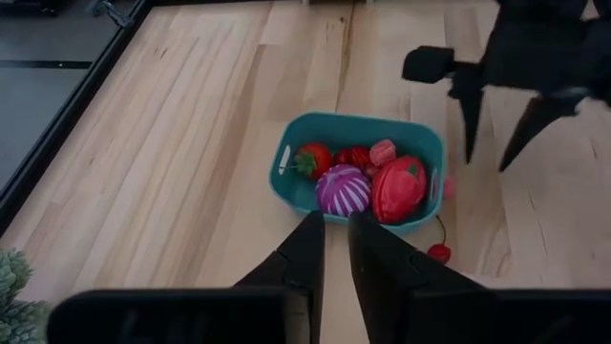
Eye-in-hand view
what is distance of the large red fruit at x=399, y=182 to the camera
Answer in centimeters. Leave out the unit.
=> 28.6
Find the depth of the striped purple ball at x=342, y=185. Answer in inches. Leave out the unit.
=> 11.7
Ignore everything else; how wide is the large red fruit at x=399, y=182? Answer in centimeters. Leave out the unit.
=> 5.0
